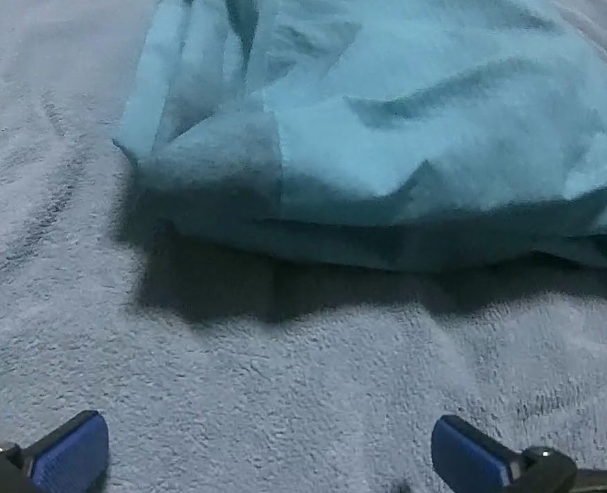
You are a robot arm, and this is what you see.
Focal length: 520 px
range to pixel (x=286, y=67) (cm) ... 22.7
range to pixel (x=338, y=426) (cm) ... 16.9
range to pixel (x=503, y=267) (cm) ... 24.0
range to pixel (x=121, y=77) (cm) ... 28.8
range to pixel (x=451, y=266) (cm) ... 22.8
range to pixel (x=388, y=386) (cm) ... 18.4
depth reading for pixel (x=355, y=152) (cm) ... 18.0
